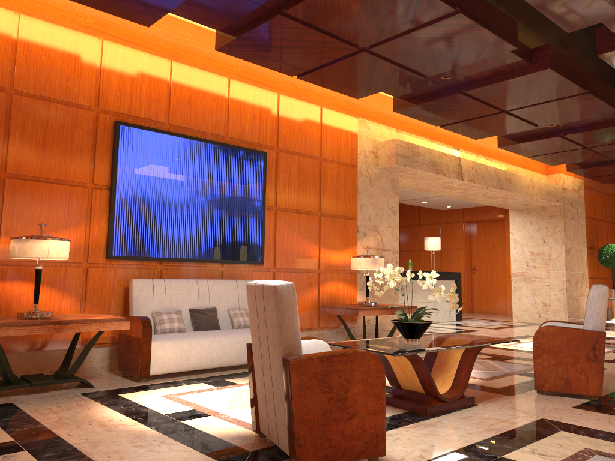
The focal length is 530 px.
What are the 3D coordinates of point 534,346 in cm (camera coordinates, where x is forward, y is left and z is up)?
(467, -199, -121)

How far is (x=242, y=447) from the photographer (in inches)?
121

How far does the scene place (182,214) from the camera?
6.02m

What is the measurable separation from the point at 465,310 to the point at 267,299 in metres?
13.7

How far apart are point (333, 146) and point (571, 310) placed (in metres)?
7.90

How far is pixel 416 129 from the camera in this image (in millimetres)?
9315

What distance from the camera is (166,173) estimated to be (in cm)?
592

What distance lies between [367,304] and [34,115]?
4485mm

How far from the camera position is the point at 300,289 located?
7180 millimetres

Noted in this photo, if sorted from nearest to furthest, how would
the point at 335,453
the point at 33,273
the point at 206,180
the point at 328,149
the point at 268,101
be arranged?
1. the point at 335,453
2. the point at 33,273
3. the point at 206,180
4. the point at 268,101
5. the point at 328,149

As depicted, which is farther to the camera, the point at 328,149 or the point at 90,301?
the point at 328,149

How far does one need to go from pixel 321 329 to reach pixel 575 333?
11.8 feet

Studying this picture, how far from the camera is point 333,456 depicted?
107 inches

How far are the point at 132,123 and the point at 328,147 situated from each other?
9.88 ft

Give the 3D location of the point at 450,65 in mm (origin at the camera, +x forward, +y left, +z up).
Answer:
(5764, -1551, 1555)

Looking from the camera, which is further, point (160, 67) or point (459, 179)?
point (459, 179)

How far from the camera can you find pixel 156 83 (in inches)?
236

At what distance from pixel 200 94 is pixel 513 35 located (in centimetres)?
352

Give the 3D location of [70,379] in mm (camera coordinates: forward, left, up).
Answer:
(4491, 1999, -1434)

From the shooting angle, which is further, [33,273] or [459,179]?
[459,179]

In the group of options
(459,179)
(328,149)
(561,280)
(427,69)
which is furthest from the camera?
(561,280)

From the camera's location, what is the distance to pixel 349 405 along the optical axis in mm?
2785

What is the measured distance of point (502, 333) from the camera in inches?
388
